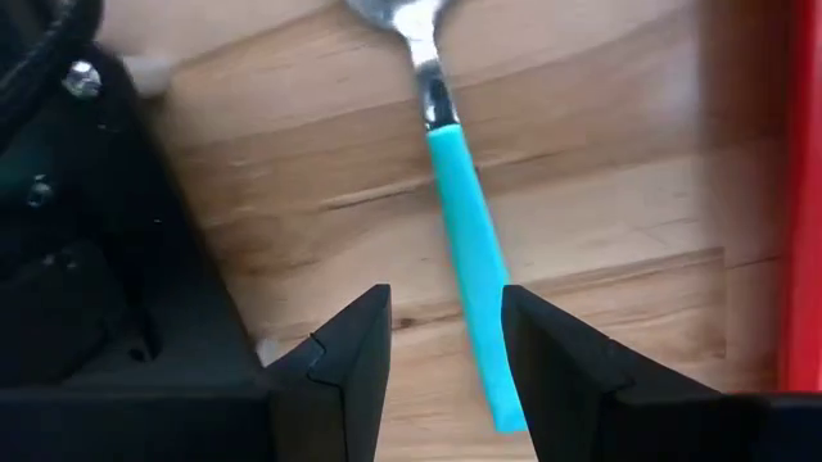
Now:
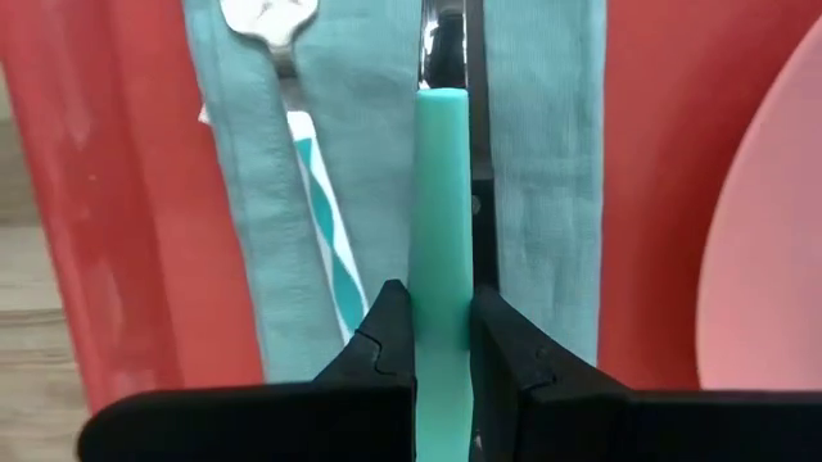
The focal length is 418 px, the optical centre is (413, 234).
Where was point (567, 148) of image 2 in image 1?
out of view
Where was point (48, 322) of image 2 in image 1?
[632, 270]
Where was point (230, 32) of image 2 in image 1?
out of view
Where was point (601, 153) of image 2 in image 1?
out of view
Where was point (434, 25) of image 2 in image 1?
out of view
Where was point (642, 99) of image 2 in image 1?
out of view
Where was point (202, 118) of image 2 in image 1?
out of view
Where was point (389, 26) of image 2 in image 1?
out of view
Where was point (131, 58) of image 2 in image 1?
out of view
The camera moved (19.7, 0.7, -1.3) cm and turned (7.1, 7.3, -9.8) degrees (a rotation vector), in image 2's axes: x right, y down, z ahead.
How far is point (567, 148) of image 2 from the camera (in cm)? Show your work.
In image 1: out of view, so can't triangulate
Depth by eye ≈ 13.8 cm
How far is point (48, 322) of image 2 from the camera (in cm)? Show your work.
In image 1: (632, 270)
Lens distortion: small
Without the rotation = (632, 270) rotated by (-7.1, -7.3, 9.8) degrees = (559, 351)
Disparity in x = 559 − 48 = 511 px
Pixels from centre = 559 − 413 = 146 px
Depth = (focal length × move right − pixels from centre × move ahead) ÷ disparity = (418 × 19.7 − 146 × (-1.3)) ÷ 511 = (8234.6 − (-189.8)) ÷ 511 = 8424.4 ÷ 511 = 16.5 cm
